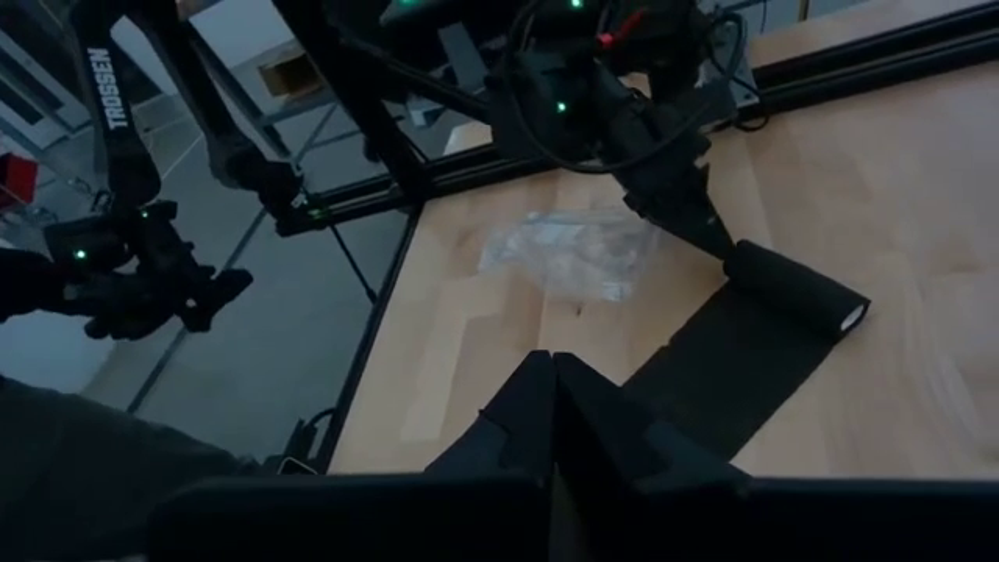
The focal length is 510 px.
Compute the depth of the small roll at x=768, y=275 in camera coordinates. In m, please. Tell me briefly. In camera coordinates, the small roll at x=768, y=275 has a depth of 0.399 m.
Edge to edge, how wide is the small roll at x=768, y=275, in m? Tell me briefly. The small roll at x=768, y=275 is roughly 0.038 m across.
